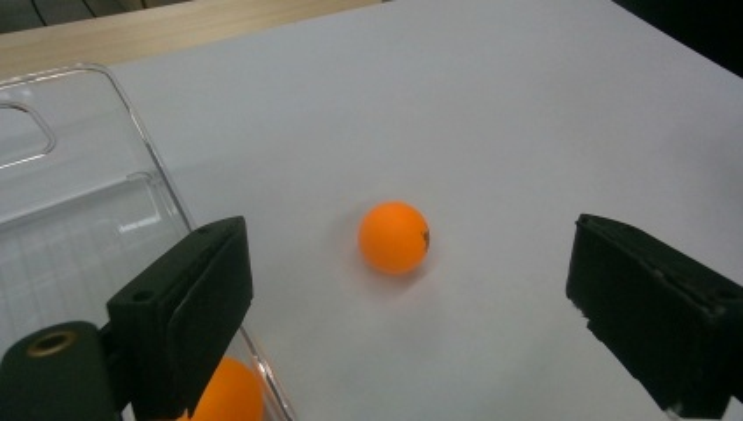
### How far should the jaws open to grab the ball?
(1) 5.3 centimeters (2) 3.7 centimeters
2

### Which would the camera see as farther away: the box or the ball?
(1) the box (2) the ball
1

